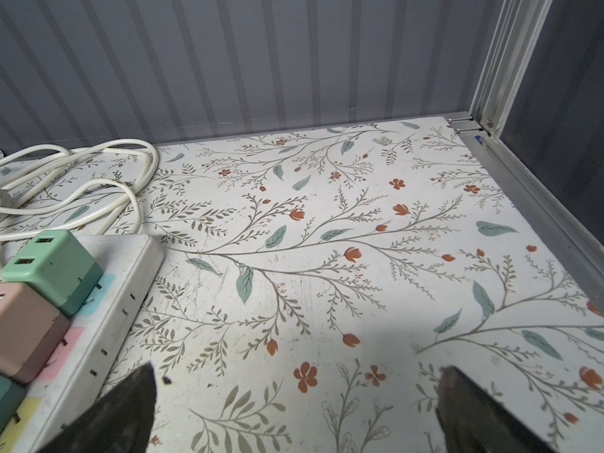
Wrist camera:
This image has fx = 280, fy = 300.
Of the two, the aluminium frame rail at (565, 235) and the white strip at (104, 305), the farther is the aluminium frame rail.
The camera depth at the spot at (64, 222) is 33 cm.
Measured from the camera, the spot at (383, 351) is 20 cm away.
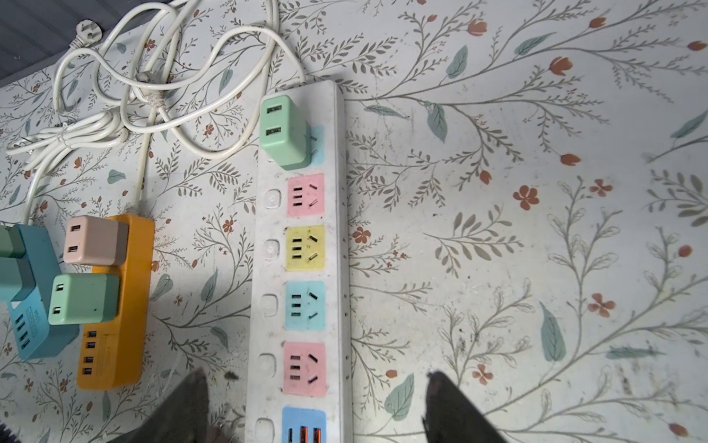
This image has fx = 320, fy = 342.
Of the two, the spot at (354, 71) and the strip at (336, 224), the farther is the spot at (354, 71).
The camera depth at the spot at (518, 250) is 25 cm.
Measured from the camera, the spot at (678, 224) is 23 cm away.
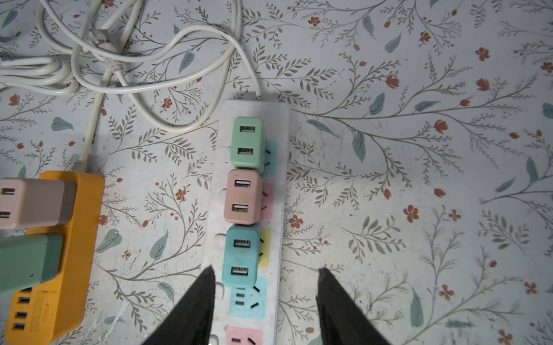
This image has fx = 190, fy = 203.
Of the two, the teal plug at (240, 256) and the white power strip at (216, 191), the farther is the white power strip.
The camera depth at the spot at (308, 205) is 22 cm.
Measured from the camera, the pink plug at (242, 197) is 15 cm away.
